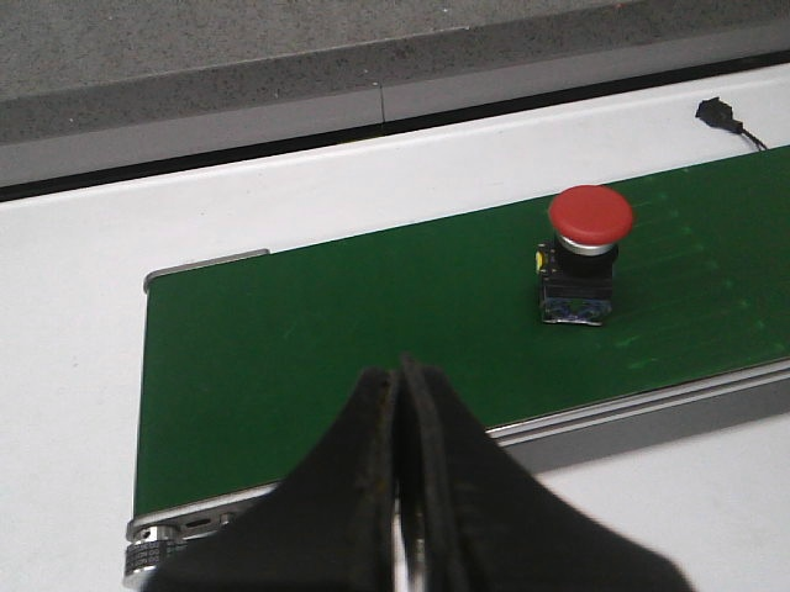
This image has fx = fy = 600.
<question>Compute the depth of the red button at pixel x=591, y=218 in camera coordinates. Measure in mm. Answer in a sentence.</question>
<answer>From where the picture was taken, the red button at pixel x=591, y=218 is about 288 millimetres away.</answer>
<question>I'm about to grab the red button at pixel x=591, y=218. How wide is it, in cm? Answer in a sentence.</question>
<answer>To fit around the red button at pixel x=591, y=218, the fingers should spread 4 centimetres.</answer>
